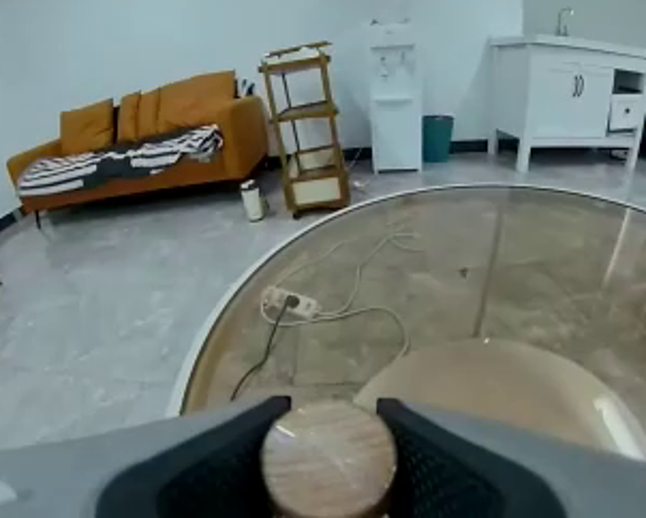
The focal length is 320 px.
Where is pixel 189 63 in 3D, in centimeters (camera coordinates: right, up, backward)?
(-89.2, 127.5, -184.2)

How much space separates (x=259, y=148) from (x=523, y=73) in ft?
5.265

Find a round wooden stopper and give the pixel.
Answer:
(330, 465)

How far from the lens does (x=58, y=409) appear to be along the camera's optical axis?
67.2 centimetres

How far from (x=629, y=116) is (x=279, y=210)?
2.225 meters

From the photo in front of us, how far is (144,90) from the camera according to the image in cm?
192.8

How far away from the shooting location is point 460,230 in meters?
0.460

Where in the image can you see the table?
(463, 290)

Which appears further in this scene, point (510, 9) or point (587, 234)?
point (510, 9)

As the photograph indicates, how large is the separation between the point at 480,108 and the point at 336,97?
981 millimetres

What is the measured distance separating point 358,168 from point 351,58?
70.5 centimetres

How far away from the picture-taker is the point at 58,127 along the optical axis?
79.90 inches

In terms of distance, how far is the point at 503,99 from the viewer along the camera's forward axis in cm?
170.5

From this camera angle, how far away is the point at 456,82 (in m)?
1.844

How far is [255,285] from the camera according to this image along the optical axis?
0.322 m

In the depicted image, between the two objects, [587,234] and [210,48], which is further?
[210,48]

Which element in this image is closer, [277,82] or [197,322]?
[197,322]

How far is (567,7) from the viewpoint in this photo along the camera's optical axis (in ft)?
4.630

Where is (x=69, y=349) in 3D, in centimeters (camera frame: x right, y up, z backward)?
(-79.1, -29.2, -86.0)
